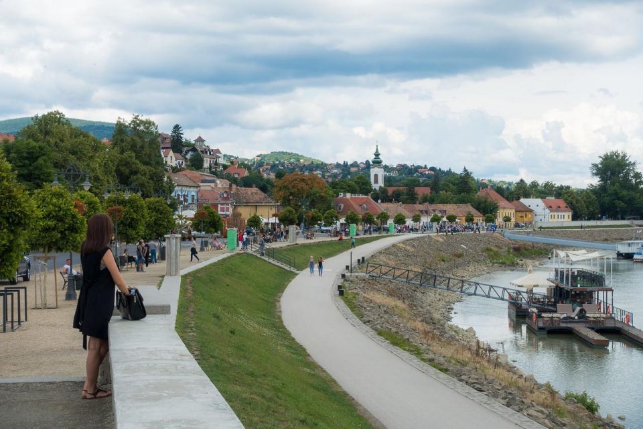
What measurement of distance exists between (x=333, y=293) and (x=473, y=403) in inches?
788

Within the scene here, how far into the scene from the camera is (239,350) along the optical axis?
51.8 feet

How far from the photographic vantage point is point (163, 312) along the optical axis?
32.4 feet

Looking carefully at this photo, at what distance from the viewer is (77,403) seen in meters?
7.91

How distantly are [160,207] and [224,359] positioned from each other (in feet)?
96.3

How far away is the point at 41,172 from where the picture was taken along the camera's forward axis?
5603 centimetres

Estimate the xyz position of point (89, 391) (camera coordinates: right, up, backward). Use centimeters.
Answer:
(-273, -209, -788)

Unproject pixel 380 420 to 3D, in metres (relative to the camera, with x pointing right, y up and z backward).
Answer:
(1.19, -4.19, -13.63)

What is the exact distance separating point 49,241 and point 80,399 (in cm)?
1240

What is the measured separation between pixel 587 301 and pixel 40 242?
29909 mm

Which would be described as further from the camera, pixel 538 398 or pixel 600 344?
pixel 600 344

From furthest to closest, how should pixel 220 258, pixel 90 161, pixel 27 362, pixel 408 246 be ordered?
1. pixel 408 246
2. pixel 90 161
3. pixel 220 258
4. pixel 27 362

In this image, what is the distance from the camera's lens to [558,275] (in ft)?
131

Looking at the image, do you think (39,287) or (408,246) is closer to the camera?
(39,287)

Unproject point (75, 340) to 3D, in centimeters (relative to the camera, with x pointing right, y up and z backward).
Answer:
(-509, -261, -1384)

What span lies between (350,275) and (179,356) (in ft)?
117

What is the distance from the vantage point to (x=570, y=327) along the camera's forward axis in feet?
115

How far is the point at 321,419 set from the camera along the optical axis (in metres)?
12.0

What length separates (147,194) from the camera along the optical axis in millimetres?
66250

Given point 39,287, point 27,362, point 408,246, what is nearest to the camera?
point 27,362

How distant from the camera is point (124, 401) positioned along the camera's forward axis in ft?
19.1

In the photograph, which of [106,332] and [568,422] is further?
[568,422]

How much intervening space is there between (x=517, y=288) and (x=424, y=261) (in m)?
18.0
